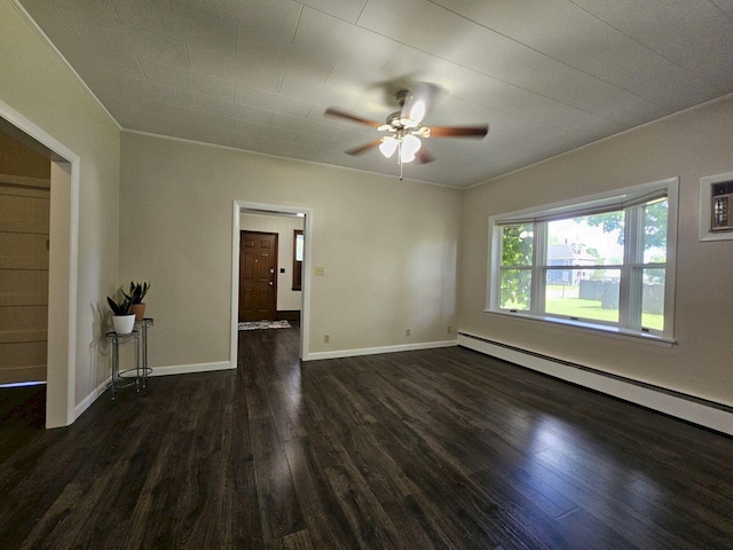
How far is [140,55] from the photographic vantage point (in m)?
2.04

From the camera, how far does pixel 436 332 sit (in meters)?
4.99

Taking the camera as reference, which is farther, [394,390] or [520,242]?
[520,242]

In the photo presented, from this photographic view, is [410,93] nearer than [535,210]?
Yes

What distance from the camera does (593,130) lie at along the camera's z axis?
116 inches

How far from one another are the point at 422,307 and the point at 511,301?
1.37 metres

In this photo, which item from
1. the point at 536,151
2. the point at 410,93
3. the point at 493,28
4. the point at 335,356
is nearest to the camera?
the point at 493,28

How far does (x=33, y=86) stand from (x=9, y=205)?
174 cm

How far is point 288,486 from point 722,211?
3.88 m

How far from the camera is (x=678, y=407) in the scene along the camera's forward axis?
260cm

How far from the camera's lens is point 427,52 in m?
1.93

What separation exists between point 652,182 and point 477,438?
2891mm

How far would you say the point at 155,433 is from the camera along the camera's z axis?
2215 millimetres

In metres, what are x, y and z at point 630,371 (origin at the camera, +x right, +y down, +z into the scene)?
(2.66, 0.98, 2.96)

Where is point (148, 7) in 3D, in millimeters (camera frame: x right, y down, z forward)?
(-1228, -1505, 1656)

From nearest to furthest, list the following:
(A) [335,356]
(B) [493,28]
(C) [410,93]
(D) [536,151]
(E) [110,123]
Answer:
1. (B) [493,28]
2. (C) [410,93]
3. (E) [110,123]
4. (D) [536,151]
5. (A) [335,356]

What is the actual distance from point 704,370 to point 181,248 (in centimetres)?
523

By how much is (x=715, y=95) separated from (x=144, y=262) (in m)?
5.50

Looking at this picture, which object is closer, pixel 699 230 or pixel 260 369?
pixel 699 230

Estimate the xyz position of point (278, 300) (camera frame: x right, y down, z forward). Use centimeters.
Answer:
(-213, 63, 716)

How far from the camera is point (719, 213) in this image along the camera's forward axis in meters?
2.44

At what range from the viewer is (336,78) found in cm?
223

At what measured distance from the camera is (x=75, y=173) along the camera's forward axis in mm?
2301
